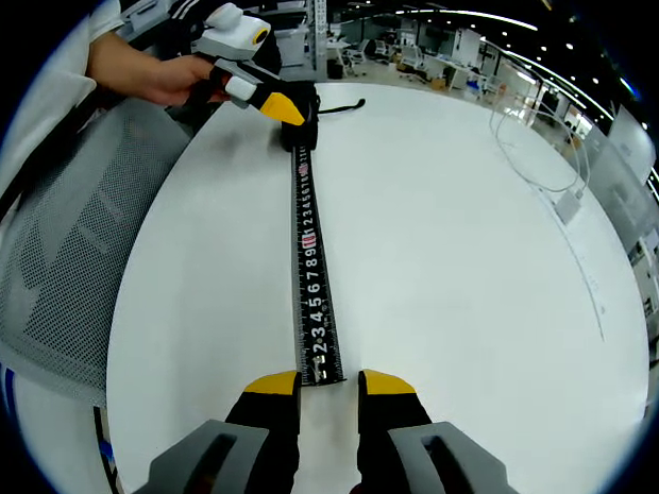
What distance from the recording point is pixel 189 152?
0.291m

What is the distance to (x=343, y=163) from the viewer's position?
0.814ft

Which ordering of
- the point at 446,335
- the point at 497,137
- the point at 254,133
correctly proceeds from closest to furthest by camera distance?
the point at 446,335 → the point at 254,133 → the point at 497,137

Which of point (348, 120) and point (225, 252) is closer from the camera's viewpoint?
point (225, 252)

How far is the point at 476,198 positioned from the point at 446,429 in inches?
10.07

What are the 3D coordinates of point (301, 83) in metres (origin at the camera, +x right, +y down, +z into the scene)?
(-0.034, -0.202, 0.222)

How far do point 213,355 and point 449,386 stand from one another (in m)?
0.166

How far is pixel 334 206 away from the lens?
20.7 centimetres

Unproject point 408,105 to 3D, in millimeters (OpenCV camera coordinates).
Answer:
(167, -305, 392)

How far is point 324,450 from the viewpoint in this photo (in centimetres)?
9.5

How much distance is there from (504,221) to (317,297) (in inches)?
9.13

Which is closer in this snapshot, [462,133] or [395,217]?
[395,217]

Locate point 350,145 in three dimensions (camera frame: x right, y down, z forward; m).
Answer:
(0.027, -0.134, 0.273)

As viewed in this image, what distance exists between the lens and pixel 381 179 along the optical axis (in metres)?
0.232

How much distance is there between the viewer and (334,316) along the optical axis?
138 millimetres

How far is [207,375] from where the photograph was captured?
0.120 metres

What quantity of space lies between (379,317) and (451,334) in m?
0.057

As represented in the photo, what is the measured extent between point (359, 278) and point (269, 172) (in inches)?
6.29

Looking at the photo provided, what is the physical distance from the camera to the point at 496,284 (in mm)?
161

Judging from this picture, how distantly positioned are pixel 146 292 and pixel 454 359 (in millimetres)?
261

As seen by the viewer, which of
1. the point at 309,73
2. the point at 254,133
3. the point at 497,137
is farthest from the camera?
the point at 309,73

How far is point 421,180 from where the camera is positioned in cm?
23.5

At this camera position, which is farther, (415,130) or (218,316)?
(415,130)
